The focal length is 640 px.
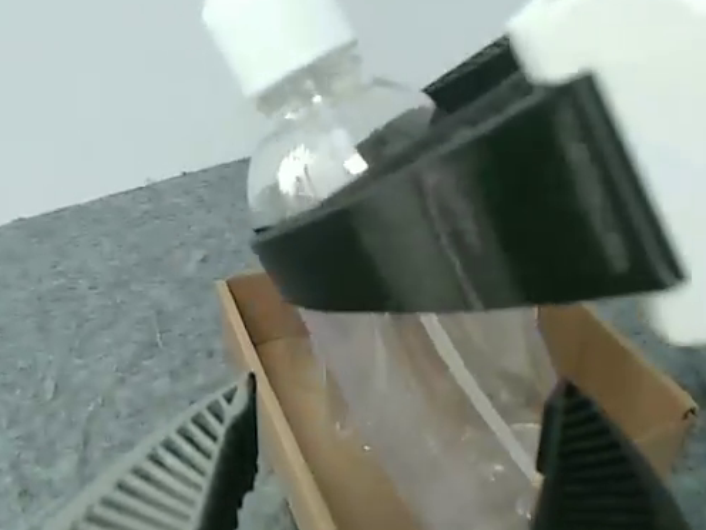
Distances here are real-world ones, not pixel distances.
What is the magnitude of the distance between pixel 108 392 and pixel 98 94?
0.803 ft

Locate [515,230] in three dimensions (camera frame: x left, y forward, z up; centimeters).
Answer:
(-1.7, 6.7, 0.4)

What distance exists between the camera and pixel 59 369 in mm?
309

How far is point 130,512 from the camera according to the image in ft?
0.279

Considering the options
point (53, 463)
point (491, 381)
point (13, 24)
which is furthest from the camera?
point (13, 24)

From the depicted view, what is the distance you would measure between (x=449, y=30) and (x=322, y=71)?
43.6 centimetres

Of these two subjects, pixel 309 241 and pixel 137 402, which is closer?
pixel 309 241

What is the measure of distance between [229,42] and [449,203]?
5.7 cm

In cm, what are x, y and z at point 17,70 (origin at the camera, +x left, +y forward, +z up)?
(22.0, 41.9, 12.7)

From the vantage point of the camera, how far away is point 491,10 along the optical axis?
20.30 inches

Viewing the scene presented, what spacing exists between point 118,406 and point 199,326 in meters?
0.062

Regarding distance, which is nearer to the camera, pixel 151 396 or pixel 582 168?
pixel 582 168

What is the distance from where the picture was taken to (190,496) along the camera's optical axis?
90 mm

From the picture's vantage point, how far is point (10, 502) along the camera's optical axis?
0.838 ft

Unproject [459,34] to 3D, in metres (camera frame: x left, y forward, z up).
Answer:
(-0.083, 0.515, 0.180)

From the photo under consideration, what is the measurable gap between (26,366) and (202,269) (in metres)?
0.110

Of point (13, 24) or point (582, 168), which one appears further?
point (13, 24)

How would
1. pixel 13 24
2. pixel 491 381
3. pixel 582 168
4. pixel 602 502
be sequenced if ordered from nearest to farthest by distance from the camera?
pixel 582 168
pixel 602 502
pixel 491 381
pixel 13 24

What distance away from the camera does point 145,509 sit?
0.283 ft

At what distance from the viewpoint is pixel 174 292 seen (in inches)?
14.18

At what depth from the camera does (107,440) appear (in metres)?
0.275

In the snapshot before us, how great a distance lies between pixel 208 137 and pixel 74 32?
0.120 meters

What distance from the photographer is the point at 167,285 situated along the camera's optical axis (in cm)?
36.5
